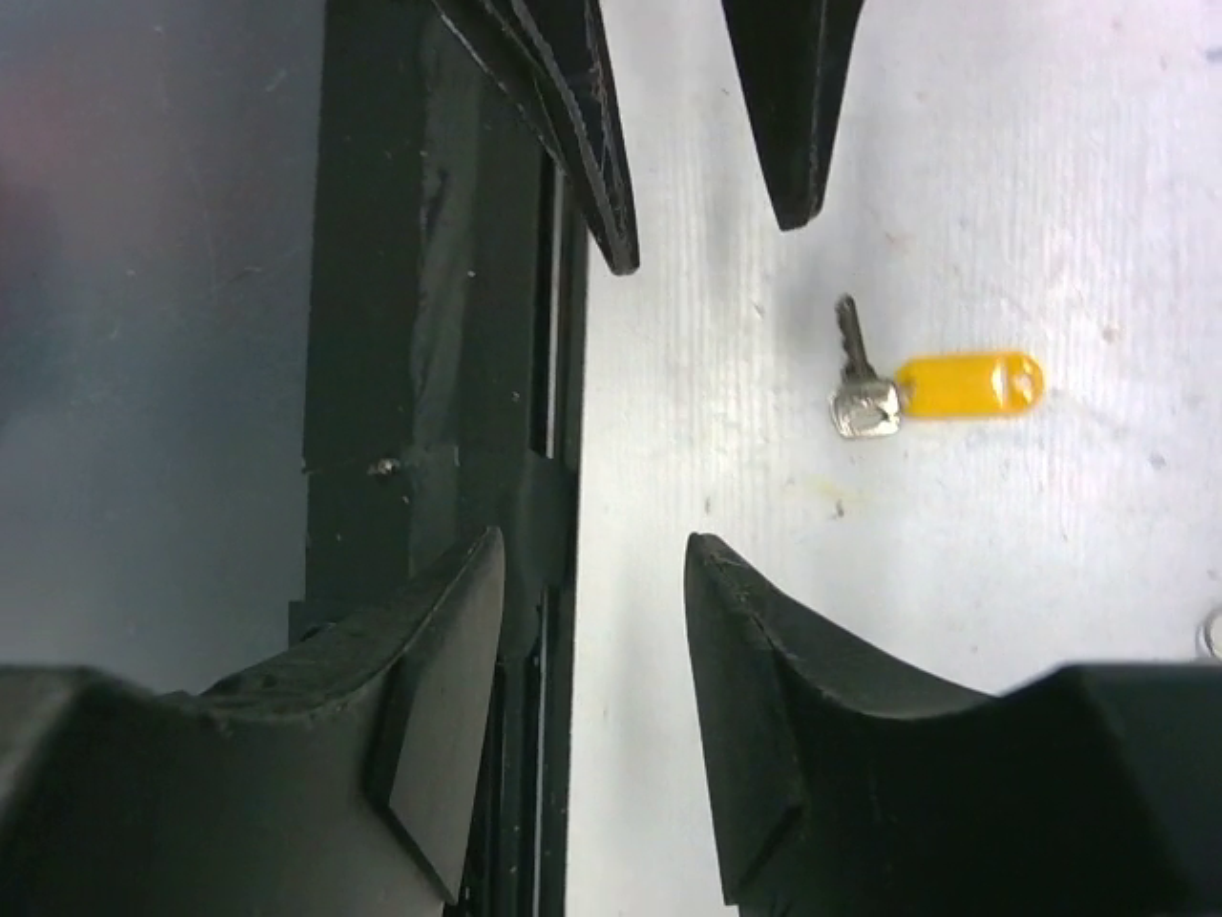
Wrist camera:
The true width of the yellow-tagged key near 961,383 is 0.02 meters.
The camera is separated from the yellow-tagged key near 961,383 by 0.26 meters.
